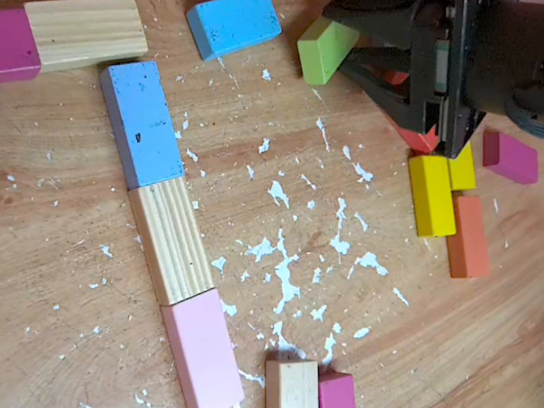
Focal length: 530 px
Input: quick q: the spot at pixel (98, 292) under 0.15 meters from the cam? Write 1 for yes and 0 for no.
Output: 0
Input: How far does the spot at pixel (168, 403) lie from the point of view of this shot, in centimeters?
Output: 27.6
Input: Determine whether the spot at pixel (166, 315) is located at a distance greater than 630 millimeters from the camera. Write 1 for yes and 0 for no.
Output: 0
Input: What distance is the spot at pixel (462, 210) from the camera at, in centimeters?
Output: 43.3
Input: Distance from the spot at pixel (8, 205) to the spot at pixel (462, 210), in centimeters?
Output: 33.3
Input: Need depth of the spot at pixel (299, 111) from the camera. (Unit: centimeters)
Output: 36.2
